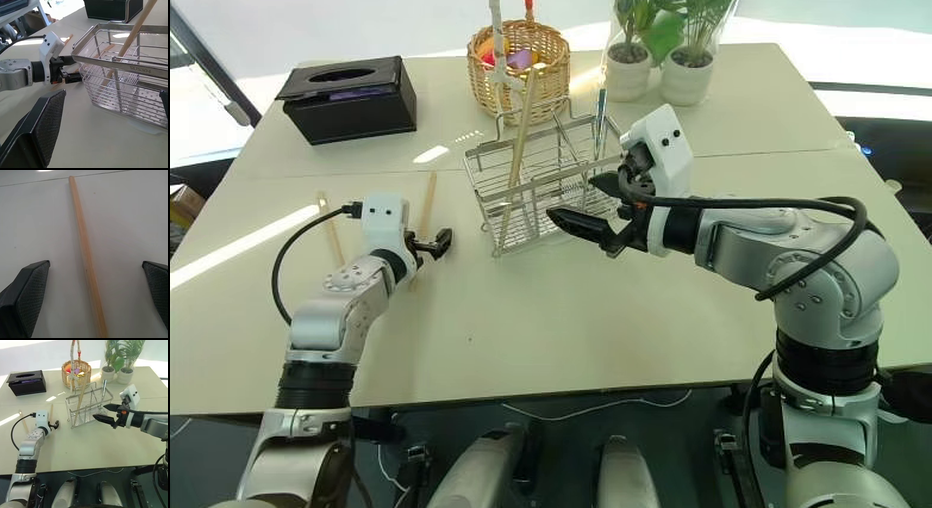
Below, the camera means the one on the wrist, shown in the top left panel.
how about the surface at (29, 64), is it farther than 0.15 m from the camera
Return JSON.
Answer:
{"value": true}
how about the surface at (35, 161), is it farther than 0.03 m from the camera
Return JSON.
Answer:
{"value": true}
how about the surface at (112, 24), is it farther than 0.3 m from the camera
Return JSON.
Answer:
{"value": false}
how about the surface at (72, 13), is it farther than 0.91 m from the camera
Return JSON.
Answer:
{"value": false}
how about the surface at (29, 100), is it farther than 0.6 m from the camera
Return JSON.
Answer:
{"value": false}
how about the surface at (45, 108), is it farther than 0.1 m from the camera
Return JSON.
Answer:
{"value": false}
